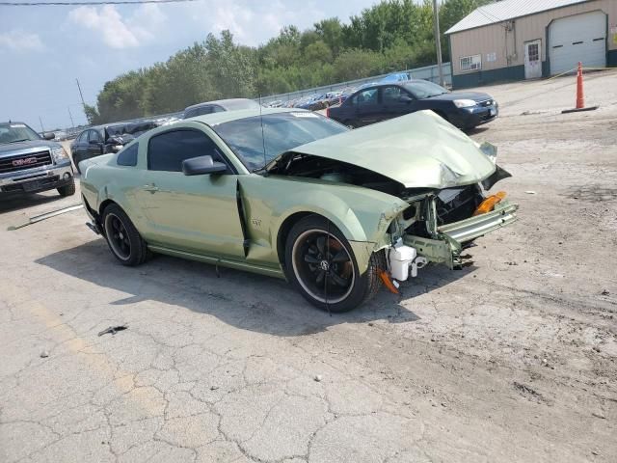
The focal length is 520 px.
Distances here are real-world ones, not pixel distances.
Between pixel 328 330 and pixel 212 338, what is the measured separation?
0.91 meters

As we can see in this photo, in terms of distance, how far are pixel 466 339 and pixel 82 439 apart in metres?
2.46

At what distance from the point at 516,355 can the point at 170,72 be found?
78.9 metres

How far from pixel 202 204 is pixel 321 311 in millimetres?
1534

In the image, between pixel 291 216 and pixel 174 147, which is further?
pixel 174 147

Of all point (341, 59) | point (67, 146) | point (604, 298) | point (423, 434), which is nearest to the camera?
point (423, 434)

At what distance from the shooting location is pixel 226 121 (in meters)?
5.08

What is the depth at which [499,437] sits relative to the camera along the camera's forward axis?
2.54m

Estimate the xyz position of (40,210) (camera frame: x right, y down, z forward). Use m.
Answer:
(-5.85, -0.45, 11.31)

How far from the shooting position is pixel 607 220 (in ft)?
17.5

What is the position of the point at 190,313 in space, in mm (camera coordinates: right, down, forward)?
(-1033, 721, 4539)

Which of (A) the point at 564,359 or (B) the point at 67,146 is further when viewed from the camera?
(B) the point at 67,146

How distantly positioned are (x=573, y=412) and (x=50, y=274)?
5.91 metres

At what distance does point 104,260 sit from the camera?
21.9ft

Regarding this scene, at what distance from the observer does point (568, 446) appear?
2426 millimetres

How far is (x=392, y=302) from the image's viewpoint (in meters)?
4.16

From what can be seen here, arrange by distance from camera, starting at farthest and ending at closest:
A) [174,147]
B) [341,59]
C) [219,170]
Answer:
[341,59]
[174,147]
[219,170]

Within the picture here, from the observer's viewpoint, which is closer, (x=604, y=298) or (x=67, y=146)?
(x=604, y=298)

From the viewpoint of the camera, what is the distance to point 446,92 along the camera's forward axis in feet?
46.4

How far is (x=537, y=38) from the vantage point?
3203cm

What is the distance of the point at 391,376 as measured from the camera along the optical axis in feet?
10.4

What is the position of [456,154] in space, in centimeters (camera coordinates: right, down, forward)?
(122, -63, 428)

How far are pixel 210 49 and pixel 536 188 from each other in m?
65.9
